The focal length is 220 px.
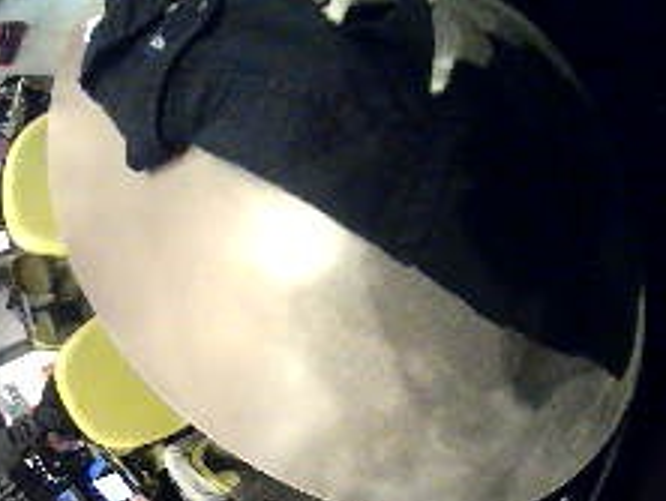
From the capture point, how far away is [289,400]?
0.314 feet

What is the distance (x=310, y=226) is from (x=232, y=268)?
4.2cm

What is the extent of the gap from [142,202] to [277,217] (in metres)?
0.095

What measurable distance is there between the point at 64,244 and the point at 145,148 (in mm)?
256

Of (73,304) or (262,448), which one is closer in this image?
(262,448)

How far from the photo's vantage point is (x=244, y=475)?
851 millimetres

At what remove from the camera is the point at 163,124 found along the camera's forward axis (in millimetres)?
77

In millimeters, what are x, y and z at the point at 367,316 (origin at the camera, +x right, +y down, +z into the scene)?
(14, 24, 84)

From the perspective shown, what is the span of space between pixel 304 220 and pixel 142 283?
123mm

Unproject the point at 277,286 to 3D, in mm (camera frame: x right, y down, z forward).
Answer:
(-23, 15, 91)

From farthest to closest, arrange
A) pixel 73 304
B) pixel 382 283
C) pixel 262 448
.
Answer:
pixel 73 304
pixel 262 448
pixel 382 283

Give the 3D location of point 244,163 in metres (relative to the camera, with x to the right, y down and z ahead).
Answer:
(-0.030, -0.033, 0.078)

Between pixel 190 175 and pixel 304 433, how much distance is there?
0.149 m

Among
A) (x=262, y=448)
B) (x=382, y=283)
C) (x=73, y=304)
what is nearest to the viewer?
(x=382, y=283)

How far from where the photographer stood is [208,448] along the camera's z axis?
33.03 inches

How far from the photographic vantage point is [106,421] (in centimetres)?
28.1

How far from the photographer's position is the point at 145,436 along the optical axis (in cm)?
34.3

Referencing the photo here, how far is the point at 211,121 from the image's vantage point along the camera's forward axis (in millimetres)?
77

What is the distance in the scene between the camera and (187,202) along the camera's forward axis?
0.098 m

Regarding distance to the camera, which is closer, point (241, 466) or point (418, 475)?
point (418, 475)

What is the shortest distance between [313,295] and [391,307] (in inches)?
1.16

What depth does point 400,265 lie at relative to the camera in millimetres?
81
